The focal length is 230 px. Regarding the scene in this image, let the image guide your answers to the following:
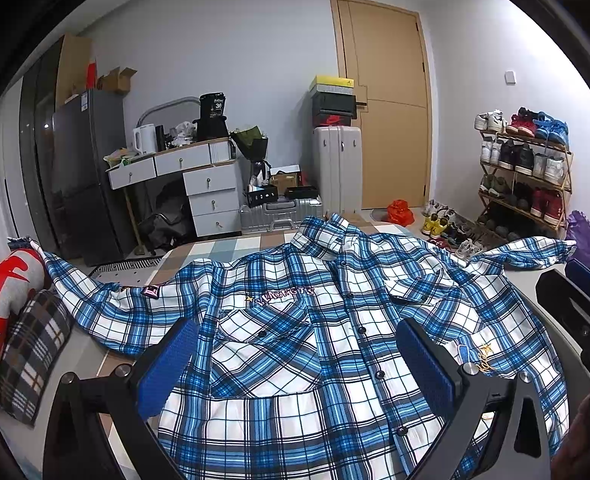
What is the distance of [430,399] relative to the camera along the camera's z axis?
0.064 metres

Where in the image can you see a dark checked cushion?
(27,355)

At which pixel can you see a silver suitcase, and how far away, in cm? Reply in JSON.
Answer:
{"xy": [277, 218], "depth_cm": 132.3}

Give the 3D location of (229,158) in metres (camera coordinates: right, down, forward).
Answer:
(-0.433, -0.550, 1.462)

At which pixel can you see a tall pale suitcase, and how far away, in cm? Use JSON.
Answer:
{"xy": [336, 165], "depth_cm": 146.0}

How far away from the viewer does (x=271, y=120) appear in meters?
1.724

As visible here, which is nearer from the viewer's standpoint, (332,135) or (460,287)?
(460,287)

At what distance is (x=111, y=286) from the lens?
1.148ft

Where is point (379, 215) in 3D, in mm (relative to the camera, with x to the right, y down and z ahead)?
(761, -223, 2011)

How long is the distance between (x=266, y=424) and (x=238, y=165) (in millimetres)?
1673

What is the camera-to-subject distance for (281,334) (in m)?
0.313

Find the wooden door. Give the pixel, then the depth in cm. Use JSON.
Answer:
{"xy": [387, 108], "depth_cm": 175.9}

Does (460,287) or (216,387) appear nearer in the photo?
(216,387)

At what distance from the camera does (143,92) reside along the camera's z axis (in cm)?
141.6

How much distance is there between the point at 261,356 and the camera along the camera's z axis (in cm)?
28.0

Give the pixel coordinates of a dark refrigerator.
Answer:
[84,177]

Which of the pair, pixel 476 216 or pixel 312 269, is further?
pixel 476 216

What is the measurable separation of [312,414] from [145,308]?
0.320 m

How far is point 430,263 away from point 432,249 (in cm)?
4.8

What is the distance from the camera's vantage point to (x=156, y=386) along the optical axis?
6.4 cm

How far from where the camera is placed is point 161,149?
1.322 meters

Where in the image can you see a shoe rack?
[524,173]

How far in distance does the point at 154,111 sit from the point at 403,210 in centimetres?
225.6
